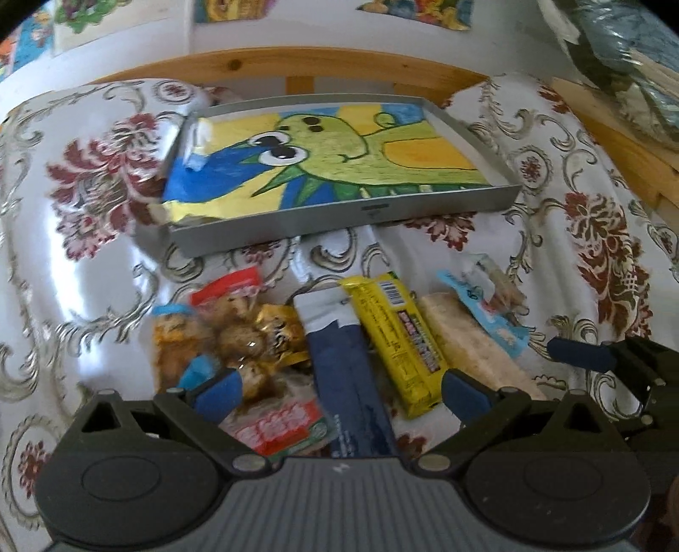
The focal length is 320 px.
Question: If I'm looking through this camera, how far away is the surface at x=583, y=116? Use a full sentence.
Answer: The surface at x=583, y=116 has a depth from the camera of 16.7 in.

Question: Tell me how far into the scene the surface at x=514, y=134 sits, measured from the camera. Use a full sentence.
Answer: From the viewpoint of this photo, the surface at x=514, y=134 is 14.2 in away.

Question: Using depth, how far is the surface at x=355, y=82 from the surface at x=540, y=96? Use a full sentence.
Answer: distance from the surface at x=355, y=82 to the surface at x=540, y=96 is roughly 11.9 in

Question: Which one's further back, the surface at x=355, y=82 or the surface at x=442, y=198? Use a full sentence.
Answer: Of the surface at x=355, y=82 and the surface at x=442, y=198, the one sitting further away is the surface at x=355, y=82.

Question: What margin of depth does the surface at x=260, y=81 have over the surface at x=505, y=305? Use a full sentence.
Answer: The additional distance from the camera to the surface at x=260, y=81, beyond the surface at x=505, y=305, is 7.3 in.

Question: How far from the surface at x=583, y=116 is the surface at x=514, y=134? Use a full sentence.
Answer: Measured in 3D, the distance from the surface at x=514, y=134 to the surface at x=583, y=116 is 11.6 in.

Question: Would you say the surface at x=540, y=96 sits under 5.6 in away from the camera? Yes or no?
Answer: No

